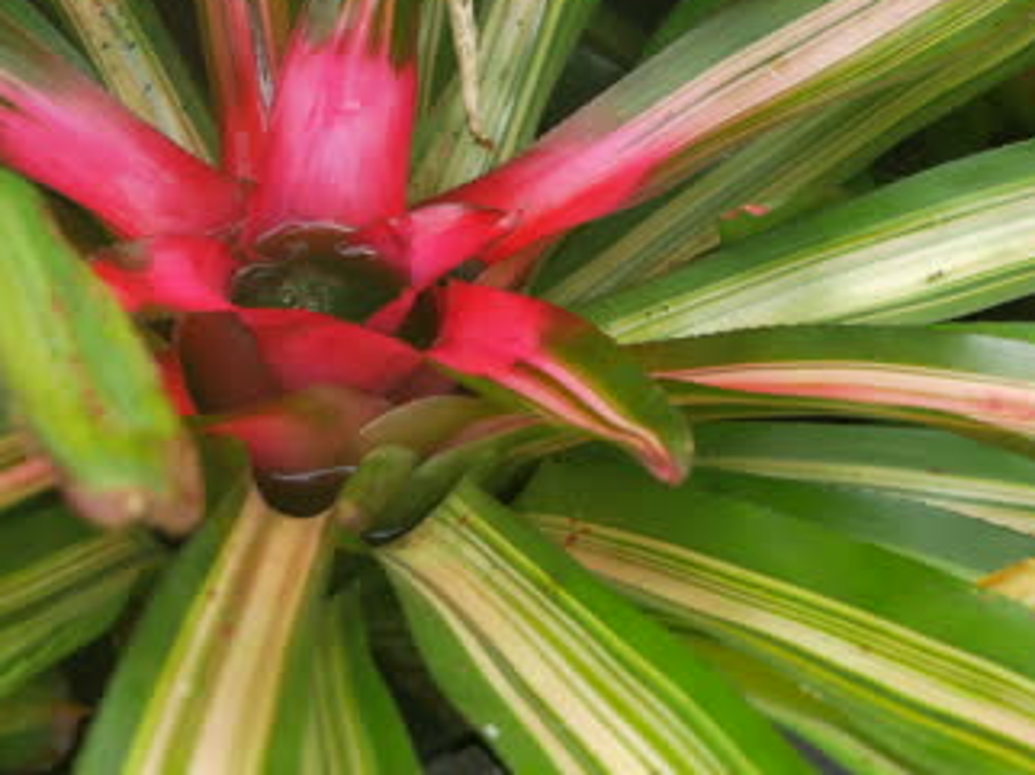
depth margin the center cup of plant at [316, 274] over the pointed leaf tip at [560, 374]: 8.2 centimeters
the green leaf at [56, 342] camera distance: 40.8 centimeters
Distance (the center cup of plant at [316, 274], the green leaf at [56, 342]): 20.8 centimeters
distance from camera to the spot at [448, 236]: 59.2 centimeters
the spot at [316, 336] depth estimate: 56.4 centimeters
